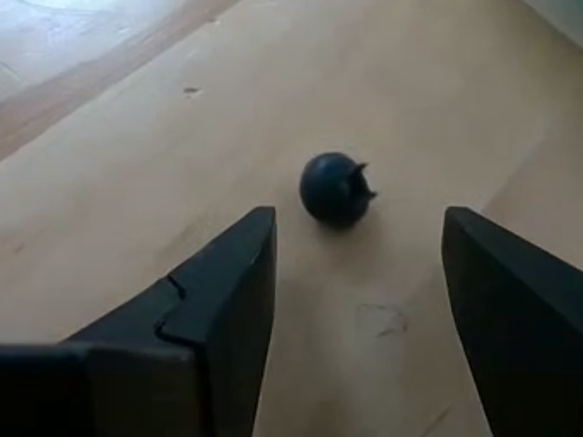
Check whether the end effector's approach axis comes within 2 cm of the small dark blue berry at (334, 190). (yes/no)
yes
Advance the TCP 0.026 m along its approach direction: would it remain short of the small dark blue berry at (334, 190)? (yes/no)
no
